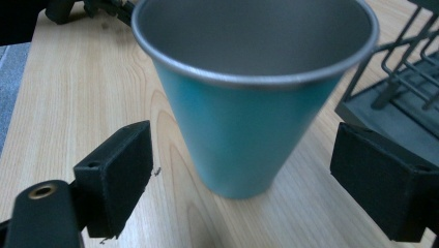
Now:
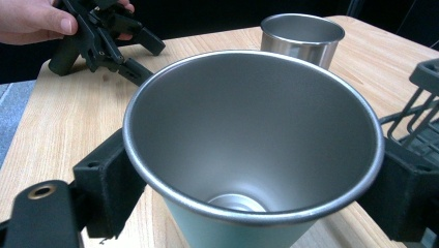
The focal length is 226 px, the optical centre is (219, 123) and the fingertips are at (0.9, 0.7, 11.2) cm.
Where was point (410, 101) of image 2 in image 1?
[403, 29]
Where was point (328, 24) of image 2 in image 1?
out of view
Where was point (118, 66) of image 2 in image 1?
[117, 9]
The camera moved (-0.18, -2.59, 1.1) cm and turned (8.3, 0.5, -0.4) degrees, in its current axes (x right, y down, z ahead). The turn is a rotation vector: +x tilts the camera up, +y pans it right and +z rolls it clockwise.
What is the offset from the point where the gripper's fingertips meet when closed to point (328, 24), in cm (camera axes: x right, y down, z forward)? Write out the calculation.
Match in image 1: out of view, so can't triangulate
Depth ≈ 22.9 cm
Right of the camera ≈ 11.2 cm
Down from the camera ≈ -10.2 cm
Offset = (right, down, depth) − fingertips = (11.2, -10.2, 22.9) − (0.9, 0.7, 11.2) = (10.3, -10.9, 11.7) cm
Would closing now pinch that exact spot? no
